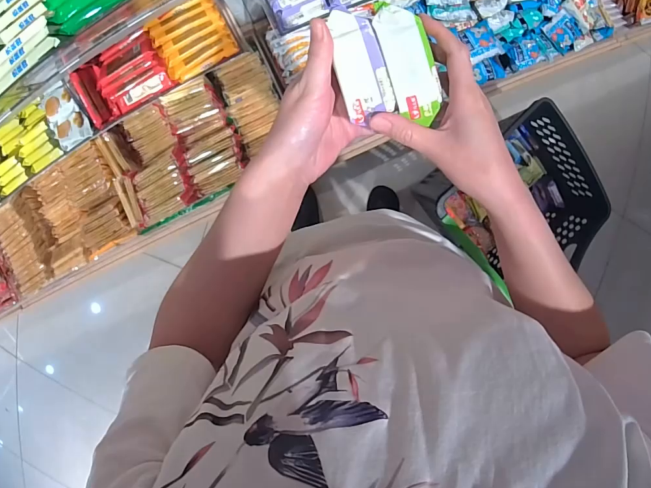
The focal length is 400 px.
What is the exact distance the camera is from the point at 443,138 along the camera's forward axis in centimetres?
28.4

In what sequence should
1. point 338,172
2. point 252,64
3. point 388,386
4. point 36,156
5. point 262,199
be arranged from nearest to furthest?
1. point 388,386
2. point 262,199
3. point 36,156
4. point 252,64
5. point 338,172

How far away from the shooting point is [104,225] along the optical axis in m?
0.815

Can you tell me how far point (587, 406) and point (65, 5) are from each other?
578mm

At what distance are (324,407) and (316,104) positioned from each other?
0.697 ft

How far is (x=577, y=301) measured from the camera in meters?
0.308

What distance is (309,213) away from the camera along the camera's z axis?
1.389 meters

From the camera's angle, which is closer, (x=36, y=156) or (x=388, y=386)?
(x=388, y=386)

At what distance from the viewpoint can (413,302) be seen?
26.3 cm

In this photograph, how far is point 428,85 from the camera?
281 mm

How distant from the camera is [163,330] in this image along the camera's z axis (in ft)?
1.132

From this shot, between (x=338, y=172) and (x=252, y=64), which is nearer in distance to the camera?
(x=252, y=64)

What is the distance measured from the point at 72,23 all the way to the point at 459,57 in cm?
40.0

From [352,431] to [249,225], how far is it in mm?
193

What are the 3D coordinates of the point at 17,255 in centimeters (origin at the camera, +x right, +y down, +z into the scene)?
(-80.6, 3.8, 82.3)

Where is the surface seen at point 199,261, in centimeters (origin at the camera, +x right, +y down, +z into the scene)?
(-10.8, 1.5, 33.4)

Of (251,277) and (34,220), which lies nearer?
(251,277)

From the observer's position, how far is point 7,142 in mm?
661

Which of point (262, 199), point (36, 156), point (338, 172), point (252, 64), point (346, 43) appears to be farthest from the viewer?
point (338, 172)

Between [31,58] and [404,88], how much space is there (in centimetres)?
41.9

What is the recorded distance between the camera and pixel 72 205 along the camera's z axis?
80.5cm

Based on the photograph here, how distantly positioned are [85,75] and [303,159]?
53.8 centimetres

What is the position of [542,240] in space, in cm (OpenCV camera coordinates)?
(18.0, -0.2, 29.7)
